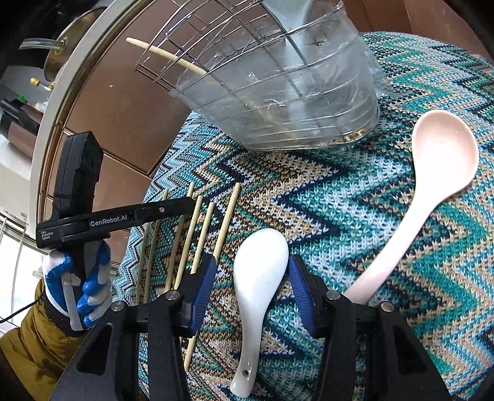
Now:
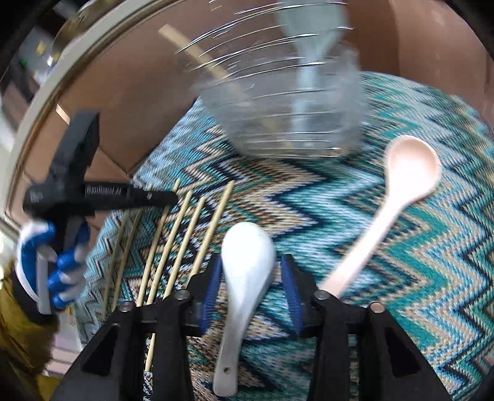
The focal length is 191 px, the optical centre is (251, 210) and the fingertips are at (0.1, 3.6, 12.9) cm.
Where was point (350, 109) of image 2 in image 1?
[359, 82]
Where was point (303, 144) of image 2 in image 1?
[308, 133]
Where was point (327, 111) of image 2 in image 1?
[329, 90]
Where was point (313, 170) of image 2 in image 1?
[325, 161]
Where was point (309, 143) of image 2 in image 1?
[315, 131]
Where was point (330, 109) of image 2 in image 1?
[333, 87]
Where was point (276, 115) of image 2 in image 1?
[271, 103]
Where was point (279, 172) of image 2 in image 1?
[286, 167]
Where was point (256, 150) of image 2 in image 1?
[258, 145]
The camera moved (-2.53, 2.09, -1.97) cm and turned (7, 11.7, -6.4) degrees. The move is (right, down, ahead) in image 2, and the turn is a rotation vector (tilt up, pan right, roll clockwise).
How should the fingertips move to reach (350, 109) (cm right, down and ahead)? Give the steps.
In image 1: (359, 82)
Lens distortion: too large to triangulate
Depth ≈ 11.9 cm
Right of the camera ≈ 7.7 cm
Down from the camera ≈ -7.8 cm
Offset = (right, down, depth) - fingertips = (7.7, -7.8, 11.9) - (0.1, 3.6, 12.9) = (7.6, -11.4, -1.0) cm
Would the fingertips close on that exact spot? no
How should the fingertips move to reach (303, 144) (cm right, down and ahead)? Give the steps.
In image 1: (308, 133)
Lens distortion: small
Without the rotation = (308, 133) rotated by (-7, -11.7, 6.4) degrees = (272, 166)
Shift in x = 272 - 303 = -31 px
Pixels from centre = 272 - 251 = 21 px
Depth = (focal length * move right - pixels from centre * move ahead) / shift = (191 * (-2.53) - 21 * (-1.97)) / (-31) = (-483.23 - (-41.37)) / (-31) = -441.86 / (-31) = 14.3 cm
Right of the camera ≈ 4.1 cm
Down from the camera ≈ -5.2 cm
Offset = (right, down, depth) - fingertips = (4.1, -5.2, 14.3) - (0.1, 3.6, 12.9) = (4.0, -8.8, 1.4) cm
Would the fingertips close on that exact spot? no
